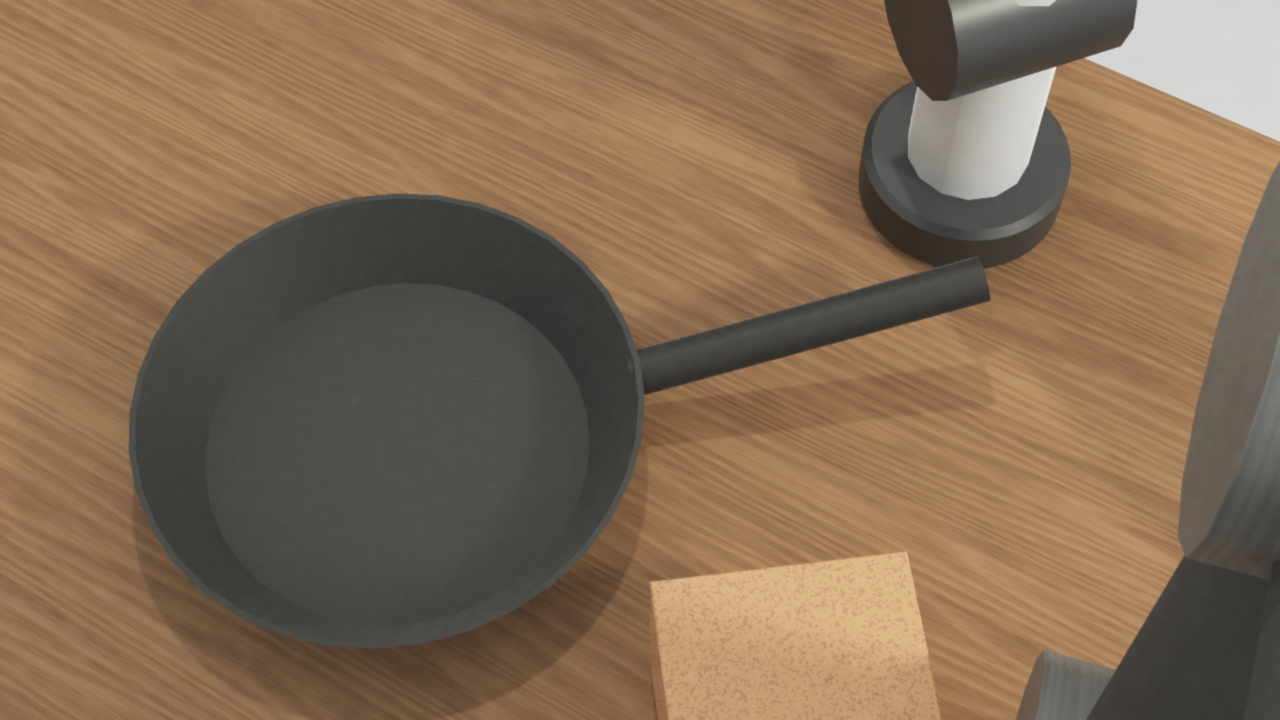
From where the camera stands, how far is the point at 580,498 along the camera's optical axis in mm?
909

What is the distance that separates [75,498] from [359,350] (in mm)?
153

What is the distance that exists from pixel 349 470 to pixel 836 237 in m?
0.277

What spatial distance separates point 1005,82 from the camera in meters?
0.861

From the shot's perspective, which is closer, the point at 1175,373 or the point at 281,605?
the point at 281,605

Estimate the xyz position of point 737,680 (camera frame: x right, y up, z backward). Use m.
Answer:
(0.039, -0.129, -0.767)

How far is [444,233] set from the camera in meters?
0.955

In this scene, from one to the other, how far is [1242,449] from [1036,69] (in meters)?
0.486

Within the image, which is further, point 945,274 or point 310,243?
point 310,243

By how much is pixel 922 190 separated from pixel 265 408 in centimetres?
34.4

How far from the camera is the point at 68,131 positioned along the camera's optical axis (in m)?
1.026

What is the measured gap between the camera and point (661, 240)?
0.988 metres

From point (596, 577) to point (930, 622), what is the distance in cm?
15.6

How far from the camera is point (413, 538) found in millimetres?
901

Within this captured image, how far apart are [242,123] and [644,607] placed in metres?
0.353

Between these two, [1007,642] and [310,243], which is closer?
[1007,642]

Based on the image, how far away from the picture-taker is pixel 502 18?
3.483ft

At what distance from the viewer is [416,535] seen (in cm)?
90.1

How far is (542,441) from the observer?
926 millimetres

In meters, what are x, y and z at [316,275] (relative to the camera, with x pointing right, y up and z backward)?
(-0.162, 0.042, -0.959)

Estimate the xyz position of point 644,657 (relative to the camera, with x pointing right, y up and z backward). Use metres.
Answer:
(0.002, -0.136, -0.875)
